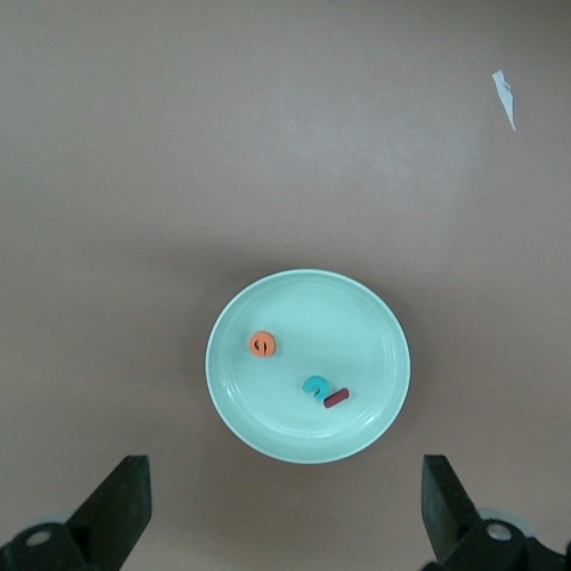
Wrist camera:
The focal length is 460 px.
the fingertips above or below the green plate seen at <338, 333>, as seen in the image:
below
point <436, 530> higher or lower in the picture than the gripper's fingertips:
lower
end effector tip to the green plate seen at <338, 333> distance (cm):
29.6
